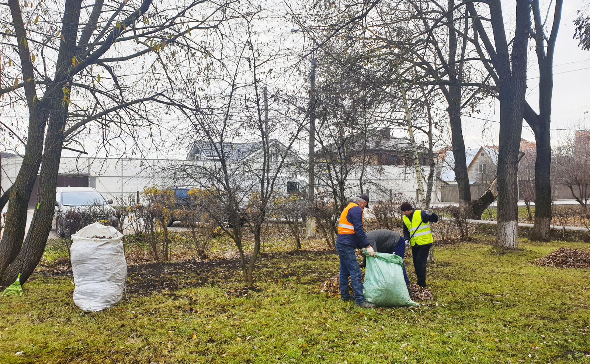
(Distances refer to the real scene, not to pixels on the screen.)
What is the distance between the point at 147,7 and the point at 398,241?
17.4 feet

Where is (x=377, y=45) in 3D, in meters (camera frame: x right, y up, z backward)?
(1.95, 3.22, -8.30)

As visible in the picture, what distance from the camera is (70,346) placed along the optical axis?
3.38 metres

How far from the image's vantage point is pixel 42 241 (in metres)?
5.21

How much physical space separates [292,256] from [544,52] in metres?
9.40

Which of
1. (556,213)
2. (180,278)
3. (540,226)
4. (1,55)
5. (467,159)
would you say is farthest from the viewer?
(467,159)

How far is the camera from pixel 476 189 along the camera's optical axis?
32.9 metres

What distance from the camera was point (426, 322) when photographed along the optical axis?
4105 millimetres

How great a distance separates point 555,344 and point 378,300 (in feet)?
6.11

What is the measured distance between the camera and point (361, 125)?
8.71 m

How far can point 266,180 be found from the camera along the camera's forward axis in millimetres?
5734

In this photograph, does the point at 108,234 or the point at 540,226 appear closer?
the point at 108,234

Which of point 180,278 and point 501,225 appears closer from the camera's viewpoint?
point 180,278

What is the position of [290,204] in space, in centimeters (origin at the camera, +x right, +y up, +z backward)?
(-11, -53, -847)

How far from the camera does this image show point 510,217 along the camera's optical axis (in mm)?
8812

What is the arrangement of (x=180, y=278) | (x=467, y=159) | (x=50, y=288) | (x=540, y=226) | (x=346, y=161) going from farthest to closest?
(x=467, y=159) > (x=540, y=226) > (x=346, y=161) > (x=180, y=278) > (x=50, y=288)

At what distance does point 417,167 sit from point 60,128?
22.9 ft

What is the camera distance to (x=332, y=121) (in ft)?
24.7

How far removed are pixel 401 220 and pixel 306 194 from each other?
212 inches

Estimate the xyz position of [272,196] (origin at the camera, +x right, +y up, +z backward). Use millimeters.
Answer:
(-388, -250, -6098)

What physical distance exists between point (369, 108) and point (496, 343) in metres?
5.66

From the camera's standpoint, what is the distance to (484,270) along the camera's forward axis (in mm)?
6973

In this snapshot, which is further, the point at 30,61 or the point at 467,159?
the point at 467,159
